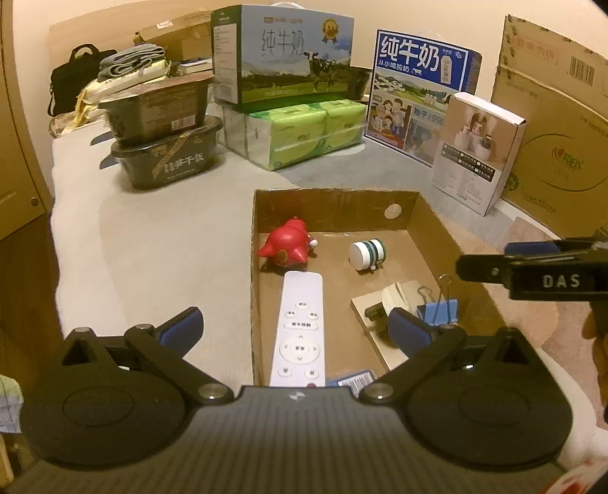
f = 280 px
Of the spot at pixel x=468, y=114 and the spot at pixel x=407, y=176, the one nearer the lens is the spot at pixel x=468, y=114.
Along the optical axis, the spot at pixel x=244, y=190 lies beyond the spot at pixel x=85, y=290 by 7 in.
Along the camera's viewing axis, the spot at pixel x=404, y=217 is 14 in out.
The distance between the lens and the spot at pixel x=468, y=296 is 10 in.
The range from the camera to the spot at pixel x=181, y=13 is 40 in.
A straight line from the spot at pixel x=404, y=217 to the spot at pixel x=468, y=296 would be 6 in long.
